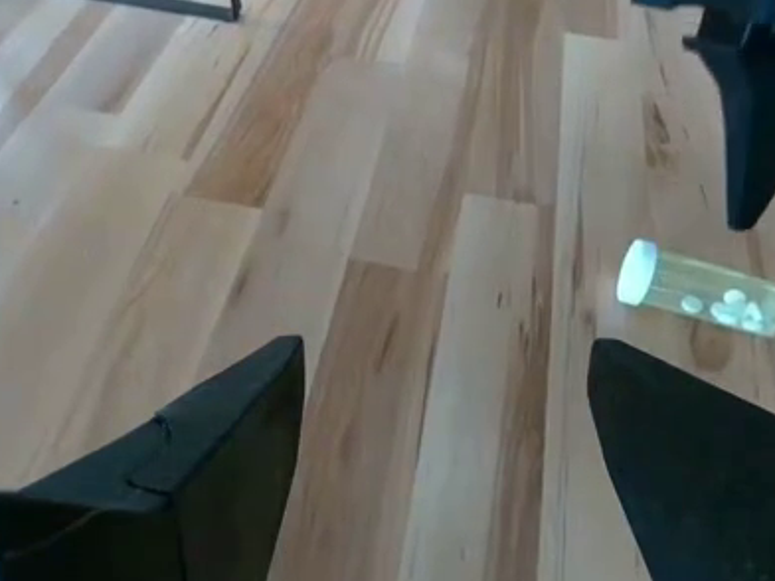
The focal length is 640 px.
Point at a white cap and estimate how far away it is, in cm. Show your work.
Location: (637, 273)
Edges: (627, 302), (647, 242)
Span in pixels = sqrt((647 - 627)^2 + (302 - 242)^2) = 63 px
Actual span: about 2.6 cm
Distance from the camera = focal length * actual span / span in pixels = 640 * 2.6 / 63 = 26.4 cm
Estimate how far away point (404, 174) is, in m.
0.305
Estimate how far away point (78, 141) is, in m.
0.308
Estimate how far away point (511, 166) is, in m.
0.311
